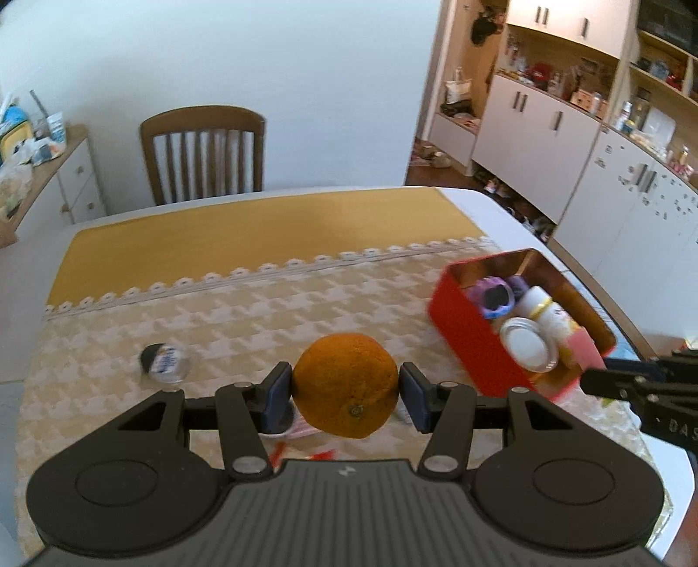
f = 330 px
If I'm looking through this camera, how far away is the red tin at x=469, y=344 in cm? Answer: around 31.1cm
Looking at this photo, is the small round container at x=163, y=363 or the spot at pixel x=355, y=371 farther from where the picture was taken? Answer: the small round container at x=163, y=363
Where along the depth axis is the spot at pixel x=570, y=138, counting from the camera in cm? Answer: around 154.6cm
How much distance separates the camera from the spot at pixel x=395, y=71 in cm? Answer: around 103.7cm
Compared with the spot at pixel x=323, y=235, is the spot at pixel x=400, y=426 closer to the camera? Reply YES or NO. Answer: YES
If you measured from the camera, would the spot at pixel x=501, y=358 or the spot at pixel x=499, y=267 be closer? Answer: the spot at pixel x=501, y=358
What's the spatial distance between the red tin at x=469, y=344 and the small round container at x=163, y=363 in cm? Answer: around 29.9cm
